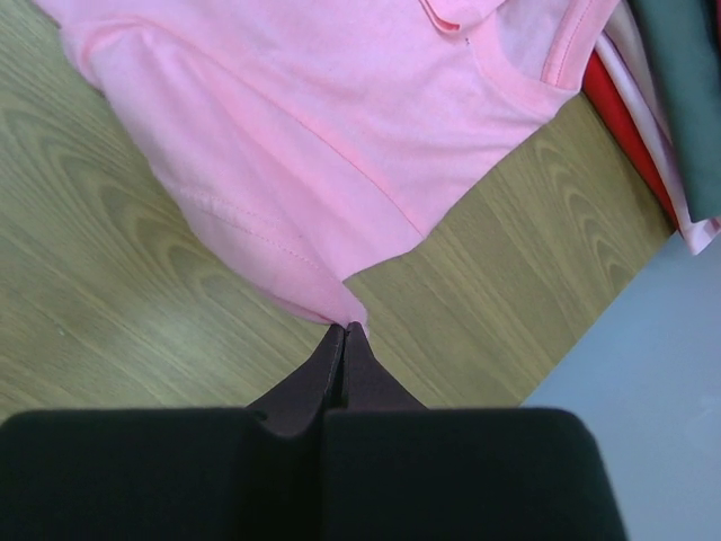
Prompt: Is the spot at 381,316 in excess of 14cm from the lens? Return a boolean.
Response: True

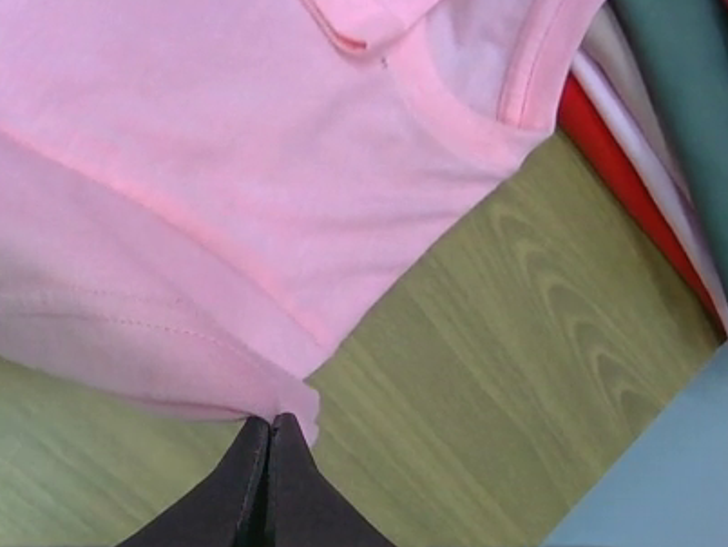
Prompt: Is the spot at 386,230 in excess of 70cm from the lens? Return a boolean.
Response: False

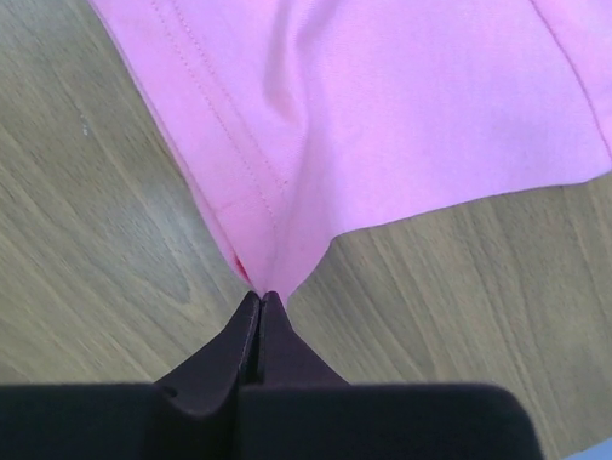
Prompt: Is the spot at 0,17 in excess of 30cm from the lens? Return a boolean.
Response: False

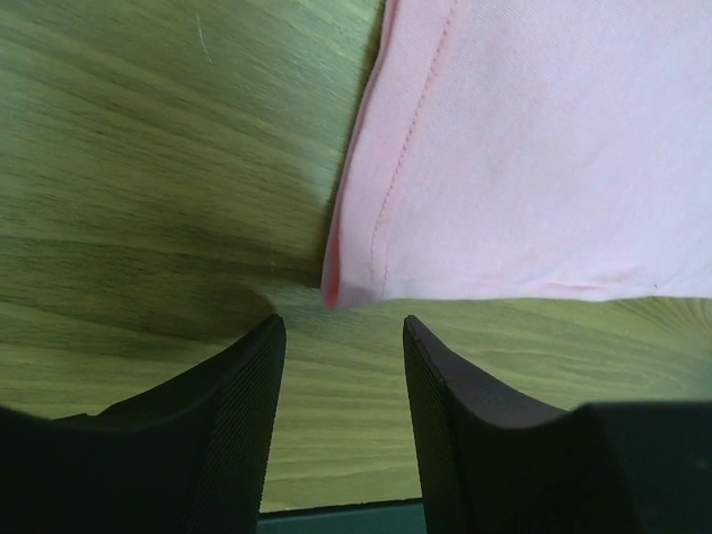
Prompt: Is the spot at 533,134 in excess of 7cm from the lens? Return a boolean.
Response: True

